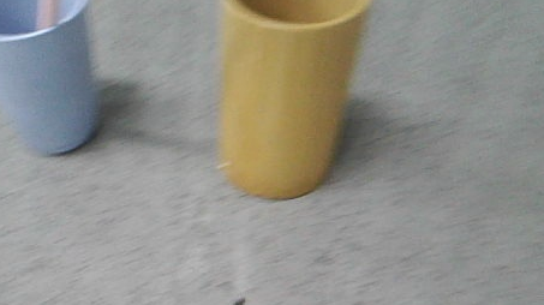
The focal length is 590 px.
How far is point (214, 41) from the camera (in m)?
0.513
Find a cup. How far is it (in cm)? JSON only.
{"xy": [296, 1], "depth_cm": 36.3}
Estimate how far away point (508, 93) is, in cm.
45.9
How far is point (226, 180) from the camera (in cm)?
40.7
